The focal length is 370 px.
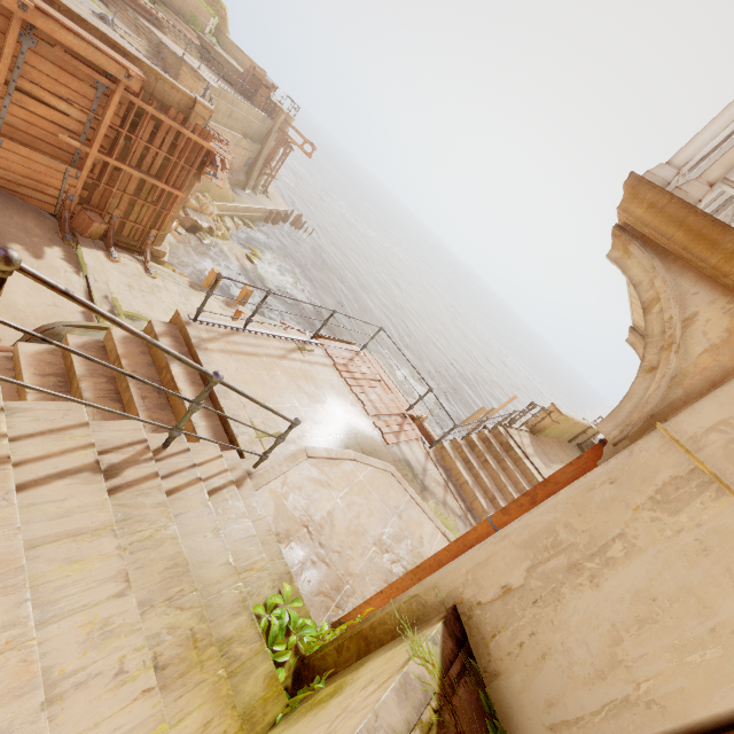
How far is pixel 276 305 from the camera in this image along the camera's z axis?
83.6ft

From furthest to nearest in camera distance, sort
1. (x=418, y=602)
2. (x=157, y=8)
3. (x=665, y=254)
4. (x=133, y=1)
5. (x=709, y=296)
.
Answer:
1. (x=157, y=8)
2. (x=133, y=1)
3. (x=418, y=602)
4. (x=665, y=254)
5. (x=709, y=296)

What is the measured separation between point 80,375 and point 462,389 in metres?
42.7

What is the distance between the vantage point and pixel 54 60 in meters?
8.87

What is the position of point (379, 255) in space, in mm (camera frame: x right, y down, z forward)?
(2459, -22833, 74938)

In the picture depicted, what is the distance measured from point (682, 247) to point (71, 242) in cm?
1354

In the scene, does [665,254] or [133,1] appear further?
[133,1]

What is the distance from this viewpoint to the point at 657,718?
1489 mm

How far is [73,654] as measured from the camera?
1724mm

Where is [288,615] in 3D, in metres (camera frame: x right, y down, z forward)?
(-0.69, 2.19, 3.24)

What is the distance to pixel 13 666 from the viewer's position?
4.77 feet

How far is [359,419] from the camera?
782 centimetres

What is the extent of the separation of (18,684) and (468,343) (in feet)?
245

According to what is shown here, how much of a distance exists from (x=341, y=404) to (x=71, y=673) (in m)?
6.15

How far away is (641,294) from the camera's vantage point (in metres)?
2.22

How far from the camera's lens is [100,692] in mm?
1696

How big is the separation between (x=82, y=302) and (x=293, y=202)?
58.6 m

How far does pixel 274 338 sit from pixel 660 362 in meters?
6.78

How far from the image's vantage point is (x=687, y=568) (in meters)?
1.59

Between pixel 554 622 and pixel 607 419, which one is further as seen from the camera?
pixel 607 419

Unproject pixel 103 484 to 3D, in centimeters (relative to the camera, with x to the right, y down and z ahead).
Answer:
(-166, 74, 232)

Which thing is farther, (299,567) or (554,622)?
(299,567)

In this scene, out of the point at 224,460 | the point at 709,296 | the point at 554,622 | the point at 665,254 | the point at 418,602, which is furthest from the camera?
the point at 224,460
